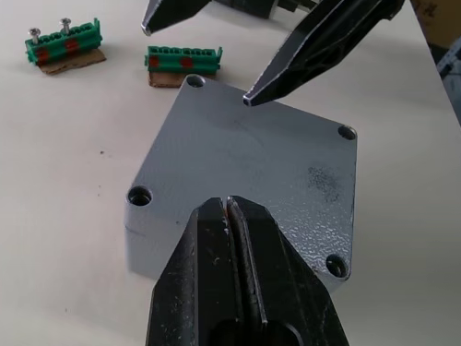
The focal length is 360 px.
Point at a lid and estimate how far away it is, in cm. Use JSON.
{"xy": [250, 168], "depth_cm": 13.4}
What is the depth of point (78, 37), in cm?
22.6
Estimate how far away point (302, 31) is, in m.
0.13
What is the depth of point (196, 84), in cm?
15.9
